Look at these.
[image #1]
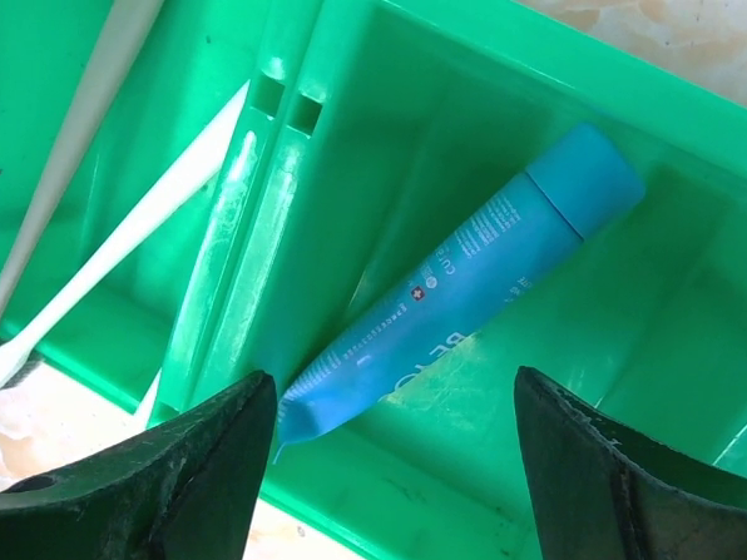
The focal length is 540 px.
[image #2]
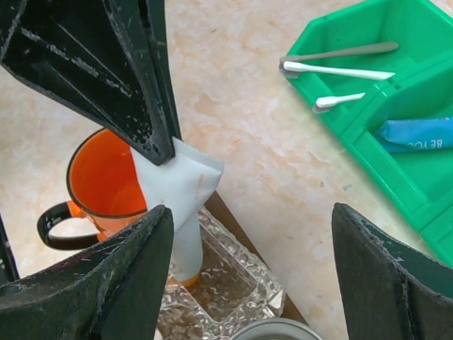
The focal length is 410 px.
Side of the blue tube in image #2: right.
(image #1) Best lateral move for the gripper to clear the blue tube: left.
